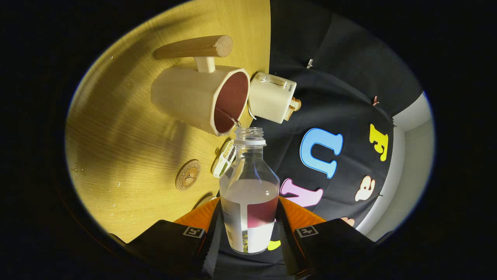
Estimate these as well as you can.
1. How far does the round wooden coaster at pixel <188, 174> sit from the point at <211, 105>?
244 mm
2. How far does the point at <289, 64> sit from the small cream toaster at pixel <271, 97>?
783 mm
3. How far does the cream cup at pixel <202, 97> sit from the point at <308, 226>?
134 mm
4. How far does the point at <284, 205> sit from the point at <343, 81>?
1264 mm
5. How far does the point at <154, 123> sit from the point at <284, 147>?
692 mm
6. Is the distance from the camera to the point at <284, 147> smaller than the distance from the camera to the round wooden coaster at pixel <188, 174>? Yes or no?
no
